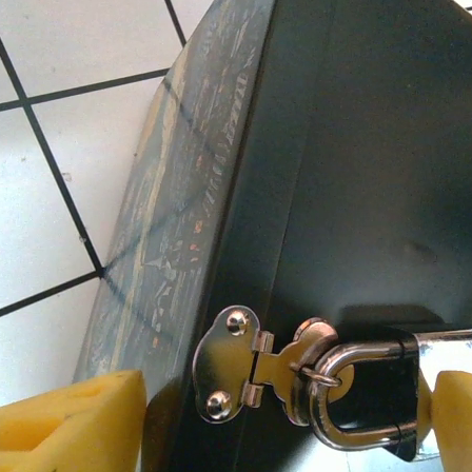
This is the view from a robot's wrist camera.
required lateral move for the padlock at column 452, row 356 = right
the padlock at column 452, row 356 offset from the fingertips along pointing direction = 18 millimeters
